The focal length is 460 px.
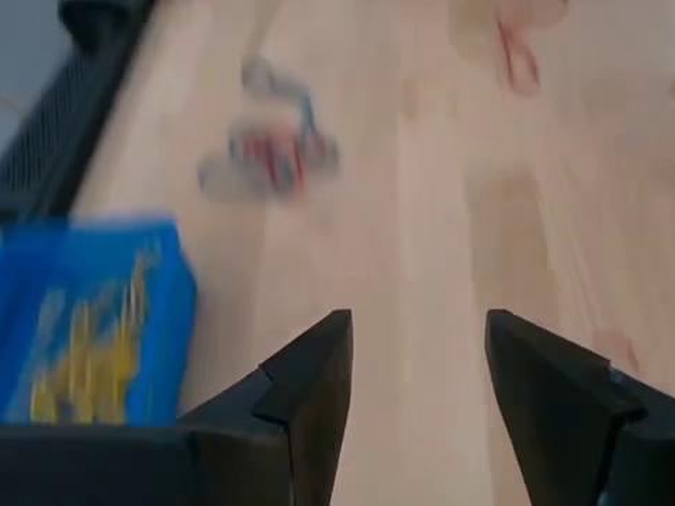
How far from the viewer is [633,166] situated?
29.0 centimetres

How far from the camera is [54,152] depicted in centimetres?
37.9

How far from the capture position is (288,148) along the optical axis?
0.358 metres

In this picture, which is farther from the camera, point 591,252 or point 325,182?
point 325,182

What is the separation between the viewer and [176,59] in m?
0.440

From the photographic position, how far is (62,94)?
430 mm

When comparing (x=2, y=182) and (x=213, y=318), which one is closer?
(x=213, y=318)

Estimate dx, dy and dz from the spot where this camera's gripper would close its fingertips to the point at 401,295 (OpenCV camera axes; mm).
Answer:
(19, 6, 171)

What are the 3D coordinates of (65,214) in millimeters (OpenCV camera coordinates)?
(-205, -29, 365)

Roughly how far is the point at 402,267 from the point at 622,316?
0.430 feet

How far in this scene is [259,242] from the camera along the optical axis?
0.320 m

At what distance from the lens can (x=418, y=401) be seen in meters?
0.246

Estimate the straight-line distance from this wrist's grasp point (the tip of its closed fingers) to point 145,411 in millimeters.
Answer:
170

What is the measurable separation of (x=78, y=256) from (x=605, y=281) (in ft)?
1.051

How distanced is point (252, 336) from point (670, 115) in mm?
327

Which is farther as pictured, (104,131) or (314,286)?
(104,131)

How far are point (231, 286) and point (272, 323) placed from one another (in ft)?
0.136

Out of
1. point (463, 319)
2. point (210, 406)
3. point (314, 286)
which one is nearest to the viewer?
point (210, 406)

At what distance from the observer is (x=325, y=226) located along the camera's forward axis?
315 mm

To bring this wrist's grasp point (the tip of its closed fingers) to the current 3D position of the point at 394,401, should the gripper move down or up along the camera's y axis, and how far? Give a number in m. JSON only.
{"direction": "down", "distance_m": 0.062}

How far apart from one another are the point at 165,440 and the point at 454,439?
0.226 metres

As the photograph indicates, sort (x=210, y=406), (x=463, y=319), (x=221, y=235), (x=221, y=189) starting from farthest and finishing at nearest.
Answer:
1. (x=221, y=189)
2. (x=221, y=235)
3. (x=463, y=319)
4. (x=210, y=406)

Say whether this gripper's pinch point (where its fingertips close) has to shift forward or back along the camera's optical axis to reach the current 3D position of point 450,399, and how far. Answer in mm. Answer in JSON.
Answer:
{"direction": "forward", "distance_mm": 135}

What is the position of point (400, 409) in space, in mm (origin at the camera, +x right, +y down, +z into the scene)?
(34, 86, 246)

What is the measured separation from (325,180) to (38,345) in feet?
0.684

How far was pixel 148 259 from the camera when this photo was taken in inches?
11.31

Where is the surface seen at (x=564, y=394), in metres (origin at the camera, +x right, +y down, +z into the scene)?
(0.036, 0.022, 0.068)
